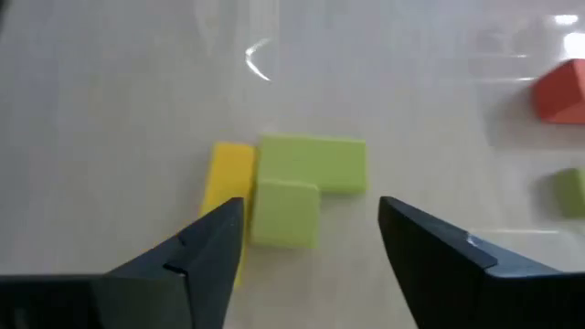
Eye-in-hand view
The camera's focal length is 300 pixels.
Split the photo with one vertical cut so the red block seen at 559,88 and the yellow block seen at 230,175 land in different parts: is the red block seen at 559,88 in the left or right part?
=> right
Taking horizontal pixel position as a number rising toward the right, does the yellow block seen at 230,175 score higher than the red block seen at 559,88?
=> no
If a tag for the gripper must sit beside it facing the light green block seen at 569,178, should it go on the gripper's left or right side?
=> right
Trimming the image from the top edge downward, which of the light green block seen at 569,178 or the red block seen at 559,88 stays visible longer?
=> the light green block
